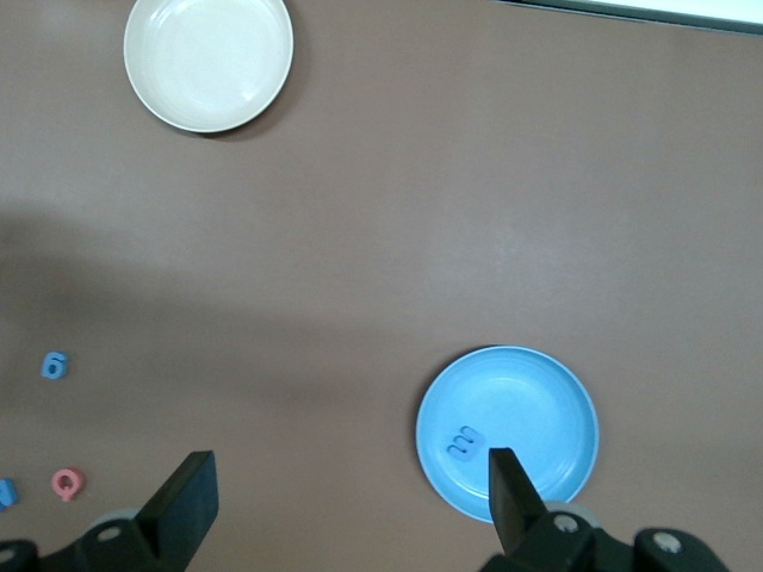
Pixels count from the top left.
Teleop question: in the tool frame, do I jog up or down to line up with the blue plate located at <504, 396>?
down
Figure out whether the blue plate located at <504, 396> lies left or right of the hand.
right
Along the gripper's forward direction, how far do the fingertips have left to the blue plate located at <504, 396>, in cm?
35
